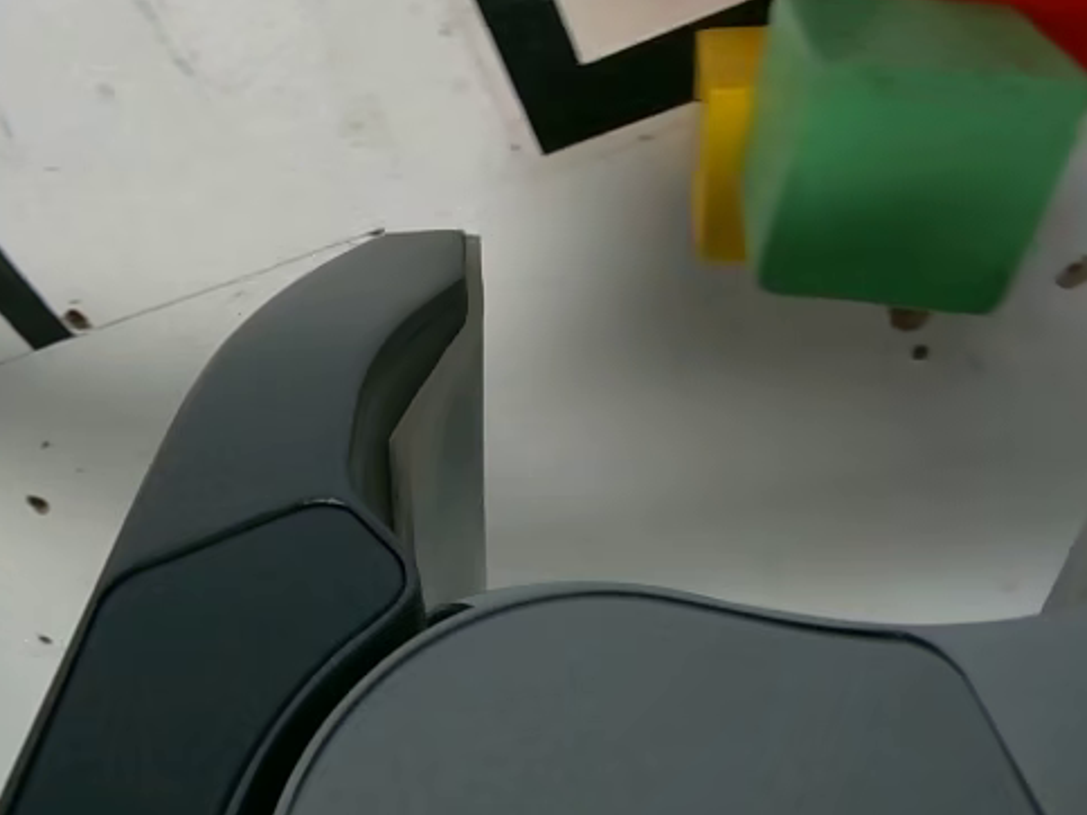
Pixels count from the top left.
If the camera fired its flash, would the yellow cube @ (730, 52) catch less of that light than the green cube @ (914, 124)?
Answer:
yes
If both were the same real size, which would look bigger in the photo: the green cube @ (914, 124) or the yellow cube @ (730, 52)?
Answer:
the green cube
